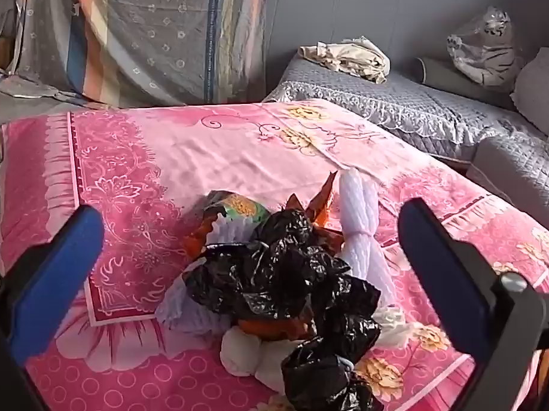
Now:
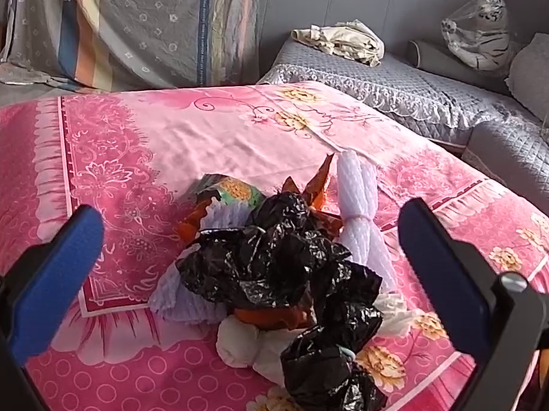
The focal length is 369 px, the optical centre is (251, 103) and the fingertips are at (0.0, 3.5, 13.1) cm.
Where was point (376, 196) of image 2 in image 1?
[377, 212]
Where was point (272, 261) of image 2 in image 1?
[275, 274]
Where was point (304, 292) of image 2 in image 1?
[305, 304]
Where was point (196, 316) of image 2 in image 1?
[201, 326]
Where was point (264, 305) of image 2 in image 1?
[266, 316]
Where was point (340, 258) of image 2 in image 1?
[340, 272]
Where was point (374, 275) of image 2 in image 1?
[373, 289]
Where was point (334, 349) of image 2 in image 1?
[333, 358]
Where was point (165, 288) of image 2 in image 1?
[171, 299]
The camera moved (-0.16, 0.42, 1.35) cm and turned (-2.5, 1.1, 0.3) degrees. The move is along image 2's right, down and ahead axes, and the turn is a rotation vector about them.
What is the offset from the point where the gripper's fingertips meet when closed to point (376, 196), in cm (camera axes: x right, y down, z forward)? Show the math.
In image 1: (377, 212)
Lens distortion: too large to triangulate
Depth: about 34.8 cm
Right of the camera: about 12.6 cm
Down from the camera: about 9.4 cm
Offset = (right, down, depth) - fingertips = (12.6, 9.4, 34.8) - (0.0, 3.5, 13.1) = (12.6, 5.9, 21.7) cm
Would closing now pinch that exact spot? no
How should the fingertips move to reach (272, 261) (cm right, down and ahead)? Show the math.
In image 1: (275, 274)
Lens distortion: too large to triangulate
Depth: about 23.4 cm
Right of the camera: about 1.5 cm
Down from the camera: about 10.7 cm
Offset = (right, down, depth) - fingertips = (1.5, 10.7, 23.4) - (0.0, 3.5, 13.1) = (1.5, 7.2, 10.3) cm
Would closing now pinch that exact spot? no
